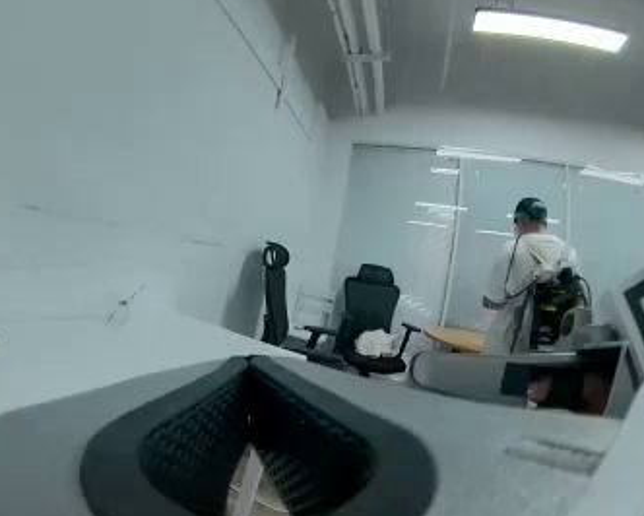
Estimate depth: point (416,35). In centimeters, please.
approx. 275.6 cm

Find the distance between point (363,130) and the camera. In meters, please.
approx. 3.001 m

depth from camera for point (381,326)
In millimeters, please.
approx. 2713 mm

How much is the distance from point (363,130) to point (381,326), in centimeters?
approx. 199.4 cm

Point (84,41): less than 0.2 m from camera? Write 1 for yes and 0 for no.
0

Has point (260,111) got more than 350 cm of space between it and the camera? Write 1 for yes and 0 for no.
0

